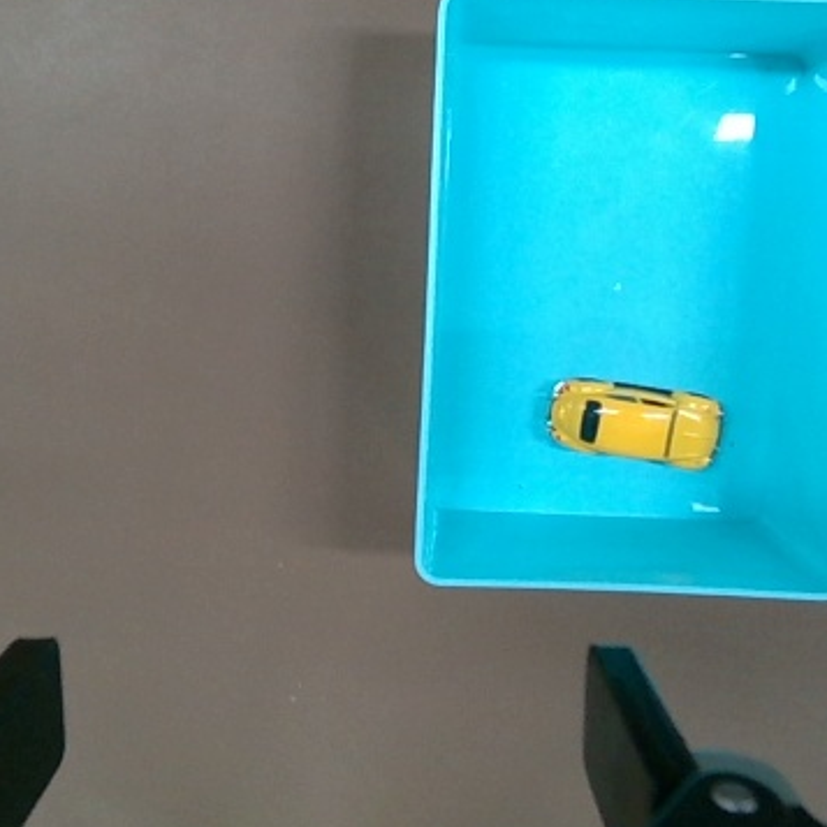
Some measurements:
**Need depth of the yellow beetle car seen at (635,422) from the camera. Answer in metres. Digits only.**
0.547

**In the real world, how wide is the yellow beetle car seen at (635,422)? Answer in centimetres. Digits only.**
4.4

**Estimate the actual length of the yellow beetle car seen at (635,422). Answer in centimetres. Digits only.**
10.5

